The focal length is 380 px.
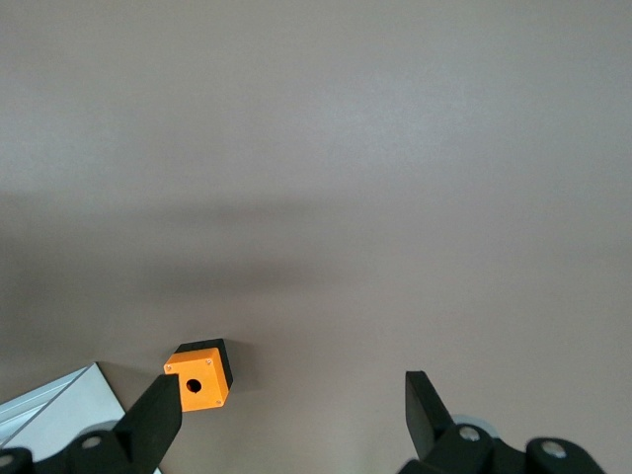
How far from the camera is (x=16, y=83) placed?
523 mm

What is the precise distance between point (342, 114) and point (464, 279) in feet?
0.985

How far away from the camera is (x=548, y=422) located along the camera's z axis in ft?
2.014

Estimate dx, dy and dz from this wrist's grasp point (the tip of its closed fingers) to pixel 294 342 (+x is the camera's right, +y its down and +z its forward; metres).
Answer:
(-0.026, 0.102, 0.431)

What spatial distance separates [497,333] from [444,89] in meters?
0.369

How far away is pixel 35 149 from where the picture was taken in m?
0.541

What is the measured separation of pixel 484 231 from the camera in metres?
0.551

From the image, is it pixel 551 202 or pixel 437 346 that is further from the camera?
pixel 437 346

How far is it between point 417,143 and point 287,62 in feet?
0.678

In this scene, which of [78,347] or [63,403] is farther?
[78,347]

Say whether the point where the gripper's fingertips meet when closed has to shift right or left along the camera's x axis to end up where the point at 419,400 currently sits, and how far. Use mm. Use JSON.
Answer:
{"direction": "right", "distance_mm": 44}

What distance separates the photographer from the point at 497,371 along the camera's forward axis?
598mm

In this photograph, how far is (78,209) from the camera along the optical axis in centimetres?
55.8

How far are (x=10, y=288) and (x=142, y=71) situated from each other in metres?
0.393

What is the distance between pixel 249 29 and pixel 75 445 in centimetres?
52.1

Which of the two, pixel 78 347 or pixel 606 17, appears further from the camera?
pixel 78 347

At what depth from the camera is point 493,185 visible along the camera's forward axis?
1.762 feet

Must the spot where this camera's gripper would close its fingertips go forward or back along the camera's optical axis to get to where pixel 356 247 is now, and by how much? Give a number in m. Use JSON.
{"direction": "forward", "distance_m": 0.397}

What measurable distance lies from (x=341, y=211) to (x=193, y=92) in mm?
262

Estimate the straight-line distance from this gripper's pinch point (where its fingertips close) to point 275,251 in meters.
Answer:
0.407

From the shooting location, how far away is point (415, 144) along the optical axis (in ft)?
1.732

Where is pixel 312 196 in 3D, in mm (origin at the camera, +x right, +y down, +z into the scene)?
(-8, -61, 547)

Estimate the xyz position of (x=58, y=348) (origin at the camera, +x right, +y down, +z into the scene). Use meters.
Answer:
(-0.415, 0.175, 0.605)

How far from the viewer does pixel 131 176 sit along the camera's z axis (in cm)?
54.7

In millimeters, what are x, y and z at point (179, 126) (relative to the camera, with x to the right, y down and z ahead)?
(-194, -156, 531)
